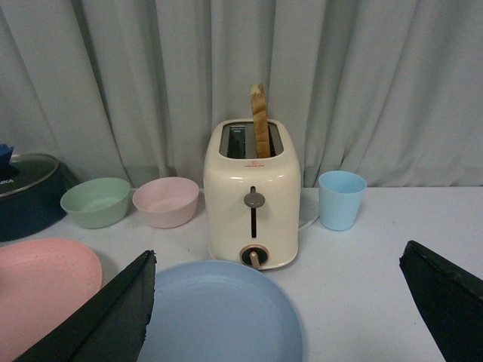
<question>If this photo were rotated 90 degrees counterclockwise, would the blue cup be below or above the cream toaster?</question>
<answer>Above</answer>
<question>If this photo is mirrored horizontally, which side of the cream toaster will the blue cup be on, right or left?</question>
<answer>Left</answer>
